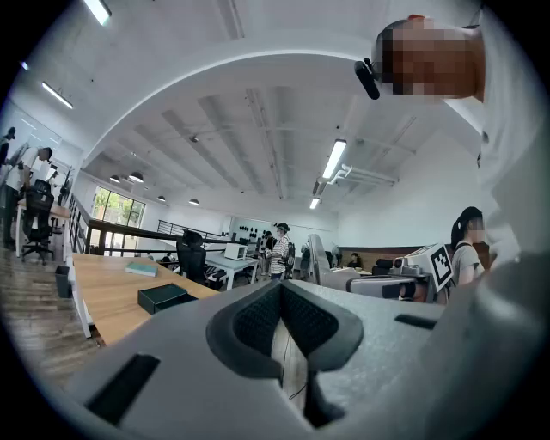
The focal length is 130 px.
Depth reading at the dark box at pixel (166, 296)?
1. 0.7 metres 2. 0.5 metres 3. 1.0 metres
2

In this picture, how far from the camera is pixel (195, 161)?
1. 1.1 metres 2. 2.2 metres 3. 4.5 metres 4. 9.1 metres
3

Need the farther of pixel (225, 151) and pixel (381, 202) from the camera.
1. pixel (381, 202) 2. pixel (225, 151)
2

